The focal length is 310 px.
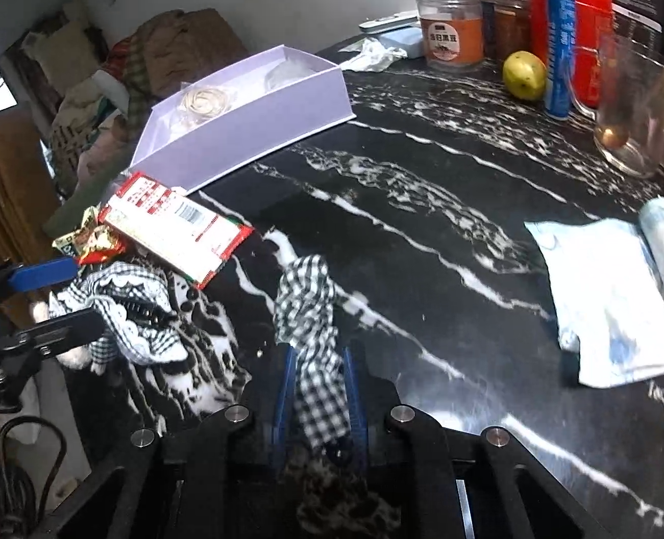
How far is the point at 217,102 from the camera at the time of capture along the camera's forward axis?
37.4cm

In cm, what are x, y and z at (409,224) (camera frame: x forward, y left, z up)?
(19.4, -4.9, 2.9)

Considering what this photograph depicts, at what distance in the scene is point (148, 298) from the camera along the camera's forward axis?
0.557 feet

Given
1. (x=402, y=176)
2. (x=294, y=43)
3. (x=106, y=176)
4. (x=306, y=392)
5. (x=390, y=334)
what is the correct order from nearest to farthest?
1. (x=306, y=392)
2. (x=390, y=334)
3. (x=402, y=176)
4. (x=294, y=43)
5. (x=106, y=176)

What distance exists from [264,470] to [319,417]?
63mm

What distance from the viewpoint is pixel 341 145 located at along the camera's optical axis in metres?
0.267

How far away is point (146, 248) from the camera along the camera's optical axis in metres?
0.210

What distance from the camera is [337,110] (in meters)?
0.283

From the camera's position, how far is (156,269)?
0.230 metres

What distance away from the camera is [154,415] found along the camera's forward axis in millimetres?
153

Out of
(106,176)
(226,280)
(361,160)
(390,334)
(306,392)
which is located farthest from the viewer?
(106,176)

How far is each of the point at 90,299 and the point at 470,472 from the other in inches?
8.24

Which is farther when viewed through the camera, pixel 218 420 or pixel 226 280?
pixel 226 280

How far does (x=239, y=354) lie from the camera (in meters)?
0.167

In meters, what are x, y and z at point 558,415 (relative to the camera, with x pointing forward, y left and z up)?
(0.105, -0.105, -0.067)

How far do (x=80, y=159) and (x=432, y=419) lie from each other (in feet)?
5.249

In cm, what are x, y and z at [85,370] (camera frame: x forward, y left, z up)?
(18.5, 19.6, -8.2)

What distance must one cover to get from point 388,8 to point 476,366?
2.323 feet

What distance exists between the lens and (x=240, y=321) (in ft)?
0.591

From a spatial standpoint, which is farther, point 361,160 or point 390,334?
point 361,160

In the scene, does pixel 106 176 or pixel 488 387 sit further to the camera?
pixel 106 176

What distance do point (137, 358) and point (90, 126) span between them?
2150mm

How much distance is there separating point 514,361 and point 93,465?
0.263 metres
